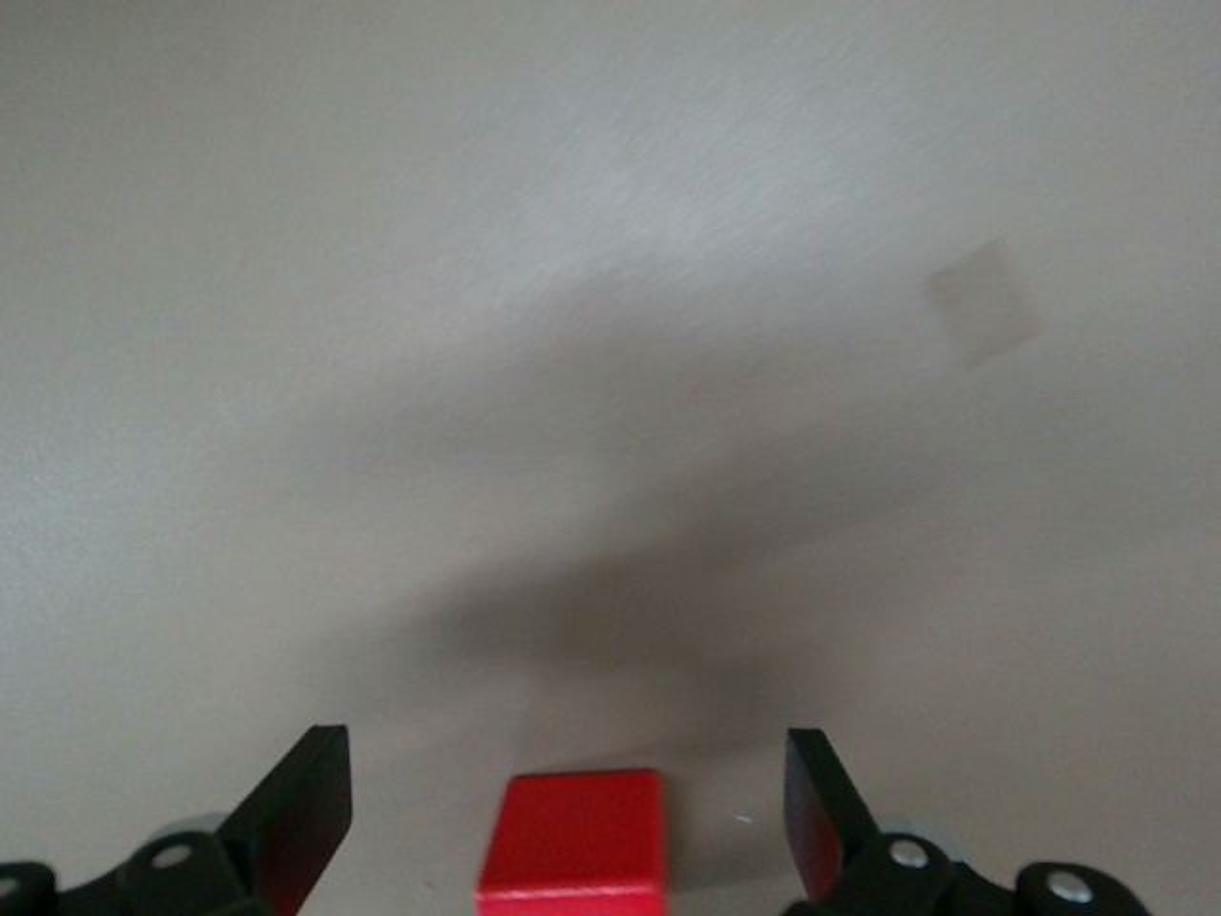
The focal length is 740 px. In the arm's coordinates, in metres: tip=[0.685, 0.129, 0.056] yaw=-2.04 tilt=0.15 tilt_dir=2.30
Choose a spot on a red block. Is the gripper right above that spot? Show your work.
Red block: at (579, 838)
Spot straight below the gripper: (595, 617)
Gap right in the picture ≈ -0.004 m
Gap up in the picture ≈ -0.055 m
Picture right, in the arm's axes = (cos(yaw), sin(yaw)) = (cos(-2.04), sin(-2.04)) = (-0.452, -0.892)
Picture up, in the arm's axes = (-sin(yaw), cos(yaw)) = (0.892, -0.452)
Move = gap right × picture right + gap up × picture up = -0.004 × (-0.452, -0.892) + (-0.055) × (0.892, -0.452) = (-0.047, 0.028) m
New position = tip + move = (0.685, 0.129) + (-0.047, 0.028) = (0.638, 0.157) m
Length of the move = √((-0.047)² + 0.028²) = 0.055 m
Lined up (within 0.02 m)? 0.055 ≥ 0.02, so no
